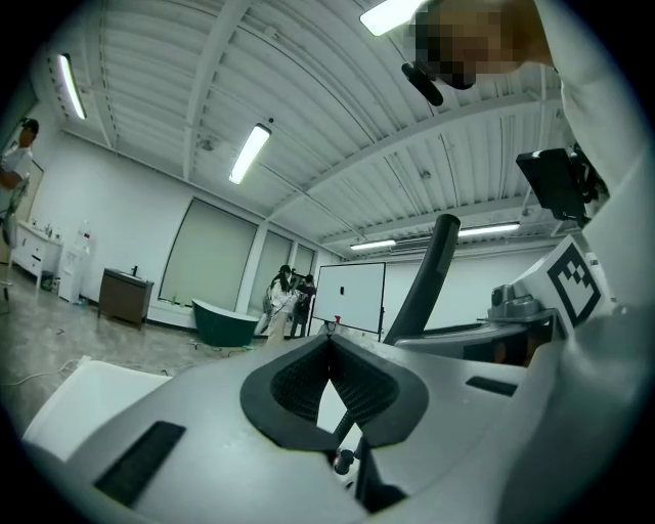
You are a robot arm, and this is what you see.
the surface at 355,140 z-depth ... 166.6 cm
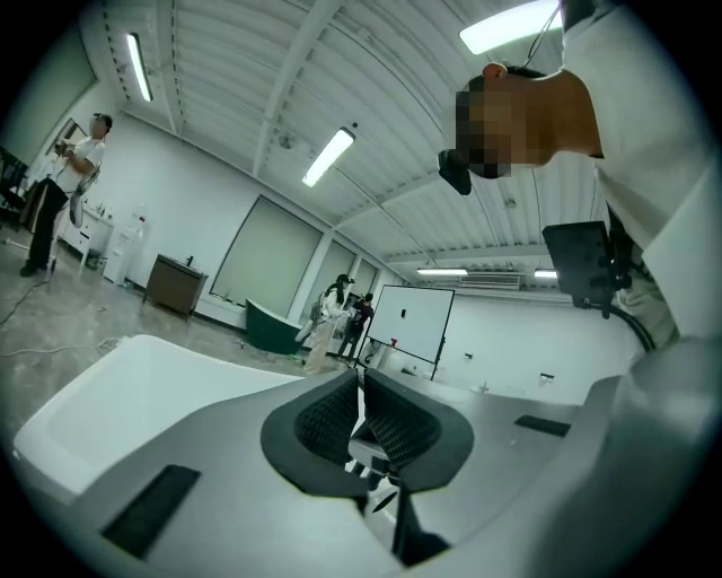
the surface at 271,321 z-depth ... 291.0 cm
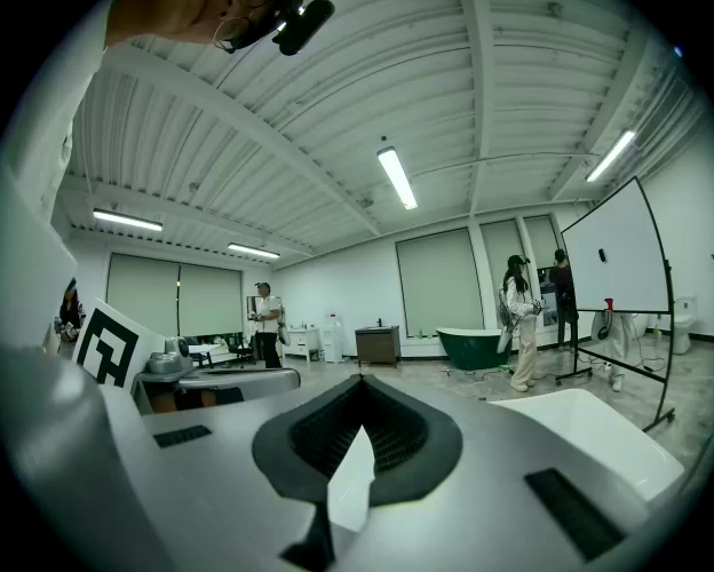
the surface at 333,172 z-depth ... 215.7 cm
